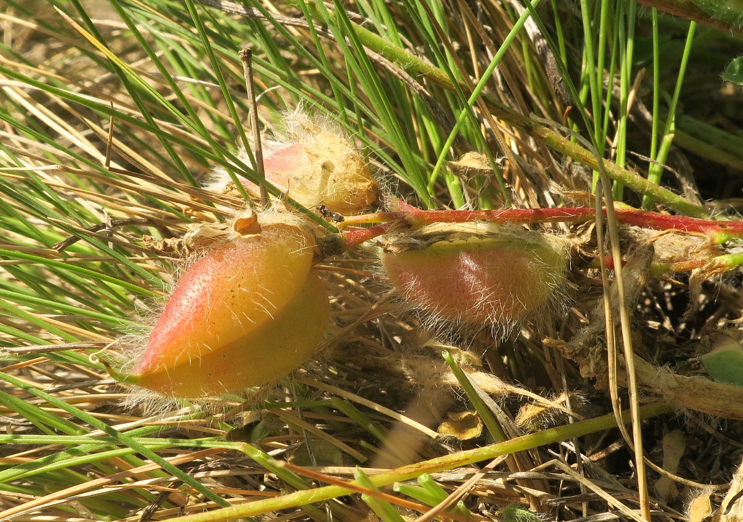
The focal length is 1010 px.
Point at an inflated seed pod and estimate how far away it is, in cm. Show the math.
Pixel: (238, 315)
Opposite edges: (149, 388), (316, 250)
Apparent size = sqrt((316 - 149)^2 + (388 - 250)^2) = 217 px
True size: about 2.1 cm
Distance = focal length * true size / apparent size = 1010 * 2.1 / 217 = 9.8 cm
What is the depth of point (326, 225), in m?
0.10
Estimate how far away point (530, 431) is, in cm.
10.9
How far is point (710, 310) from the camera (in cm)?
12.6
